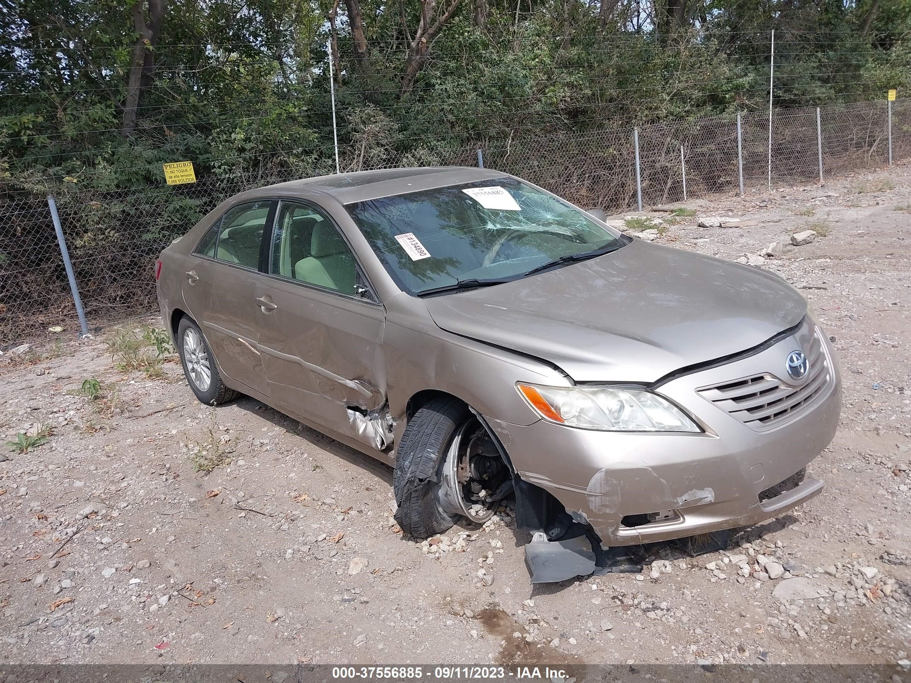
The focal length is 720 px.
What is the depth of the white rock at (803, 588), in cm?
284.4
